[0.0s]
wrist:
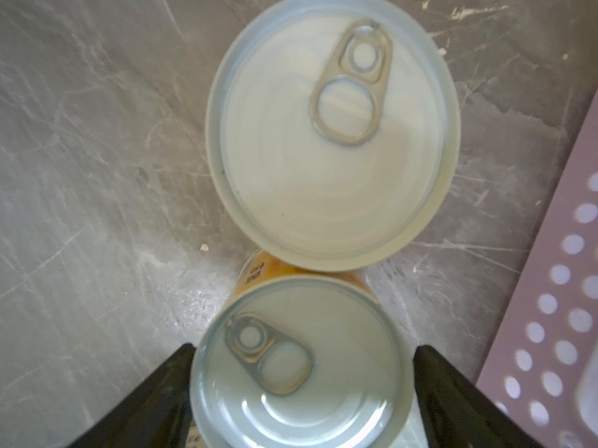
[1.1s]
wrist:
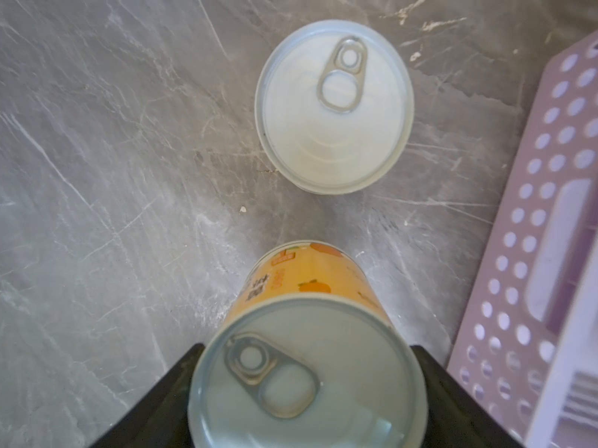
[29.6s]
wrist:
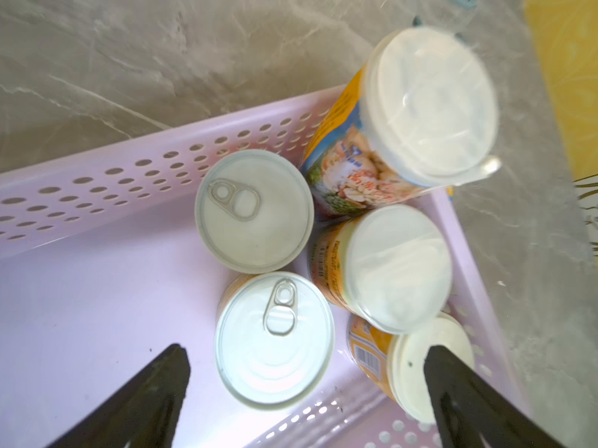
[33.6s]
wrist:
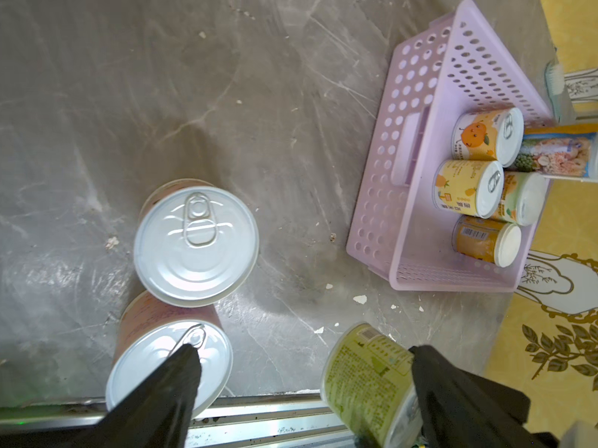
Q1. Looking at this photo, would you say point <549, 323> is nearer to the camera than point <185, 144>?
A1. No

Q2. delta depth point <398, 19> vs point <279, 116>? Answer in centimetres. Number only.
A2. 4.7

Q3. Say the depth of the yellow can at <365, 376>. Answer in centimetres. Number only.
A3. 19.1

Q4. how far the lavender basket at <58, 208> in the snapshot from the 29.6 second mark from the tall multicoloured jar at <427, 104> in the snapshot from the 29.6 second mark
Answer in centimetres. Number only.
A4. 20.1

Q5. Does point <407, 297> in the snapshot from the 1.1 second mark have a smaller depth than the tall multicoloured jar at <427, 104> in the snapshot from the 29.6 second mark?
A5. No

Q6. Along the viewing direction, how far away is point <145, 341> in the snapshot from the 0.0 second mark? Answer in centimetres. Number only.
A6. 14.8

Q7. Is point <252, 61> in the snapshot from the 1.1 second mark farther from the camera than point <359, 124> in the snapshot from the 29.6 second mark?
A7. Yes

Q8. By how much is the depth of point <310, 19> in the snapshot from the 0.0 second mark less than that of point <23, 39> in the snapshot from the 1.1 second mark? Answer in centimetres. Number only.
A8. 11.0

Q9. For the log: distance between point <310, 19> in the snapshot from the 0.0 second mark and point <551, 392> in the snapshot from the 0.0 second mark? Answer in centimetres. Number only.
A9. 17.7

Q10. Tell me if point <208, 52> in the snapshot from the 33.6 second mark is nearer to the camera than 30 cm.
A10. Yes

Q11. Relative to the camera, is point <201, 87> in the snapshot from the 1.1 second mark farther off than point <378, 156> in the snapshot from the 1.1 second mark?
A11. Yes

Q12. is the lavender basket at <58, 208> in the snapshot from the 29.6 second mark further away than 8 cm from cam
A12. Yes

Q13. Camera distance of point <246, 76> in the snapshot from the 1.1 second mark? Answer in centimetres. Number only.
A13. 17.6

